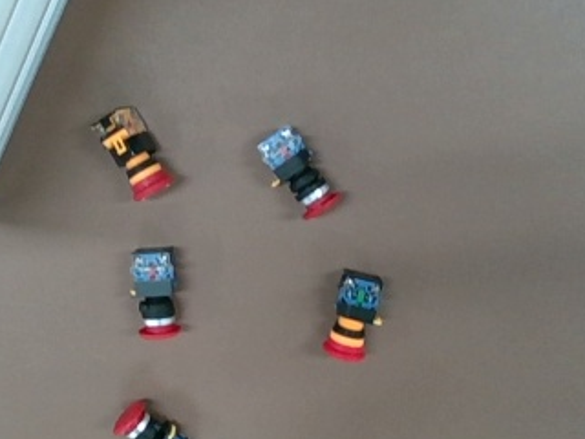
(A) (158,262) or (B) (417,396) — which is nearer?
(A) (158,262)

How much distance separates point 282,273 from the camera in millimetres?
638

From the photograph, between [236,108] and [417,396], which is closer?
[236,108]

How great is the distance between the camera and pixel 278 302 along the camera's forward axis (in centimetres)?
64.3

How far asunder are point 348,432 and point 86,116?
376 mm

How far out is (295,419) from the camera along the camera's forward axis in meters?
0.664

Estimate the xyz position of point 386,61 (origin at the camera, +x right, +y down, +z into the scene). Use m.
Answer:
(0.078, -0.133, 0.606)

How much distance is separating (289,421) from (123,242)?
0.751ft

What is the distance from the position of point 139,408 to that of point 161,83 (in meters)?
0.295

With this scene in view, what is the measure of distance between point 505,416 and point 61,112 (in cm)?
49.0

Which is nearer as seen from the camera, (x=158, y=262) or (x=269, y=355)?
(x=158, y=262)

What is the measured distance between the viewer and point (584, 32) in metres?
0.606

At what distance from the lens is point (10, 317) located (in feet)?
2.100

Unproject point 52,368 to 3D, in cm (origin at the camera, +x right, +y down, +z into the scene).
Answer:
(-22.6, 14.0, 65.0)

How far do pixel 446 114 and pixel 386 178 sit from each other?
7.4 cm

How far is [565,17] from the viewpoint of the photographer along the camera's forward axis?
604 millimetres

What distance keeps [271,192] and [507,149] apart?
207 mm

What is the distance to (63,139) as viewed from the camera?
61.1cm

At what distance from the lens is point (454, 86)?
612mm

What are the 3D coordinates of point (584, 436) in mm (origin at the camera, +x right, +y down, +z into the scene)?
(273, 204, 673)

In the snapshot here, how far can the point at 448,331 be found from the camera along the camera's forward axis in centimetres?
65.2
